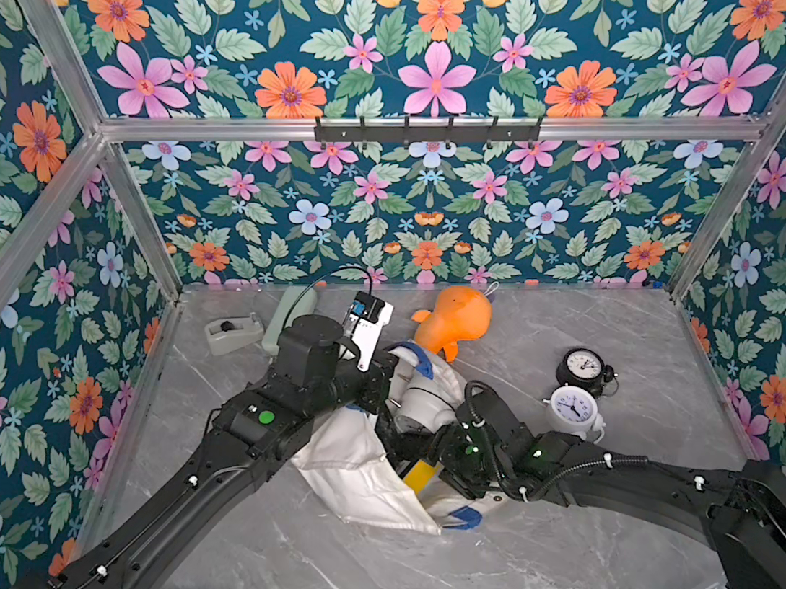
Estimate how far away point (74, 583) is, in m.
0.412
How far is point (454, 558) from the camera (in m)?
0.860
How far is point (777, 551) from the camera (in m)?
0.444
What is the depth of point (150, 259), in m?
1.173
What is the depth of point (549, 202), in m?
1.096
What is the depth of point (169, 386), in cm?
108.4
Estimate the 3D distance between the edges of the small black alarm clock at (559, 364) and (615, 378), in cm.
12.0
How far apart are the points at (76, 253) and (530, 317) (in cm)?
90.2
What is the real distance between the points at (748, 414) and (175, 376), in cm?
115.6
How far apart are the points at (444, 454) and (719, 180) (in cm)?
79.7
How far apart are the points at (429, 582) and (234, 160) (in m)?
0.831
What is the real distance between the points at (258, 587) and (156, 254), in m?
0.735
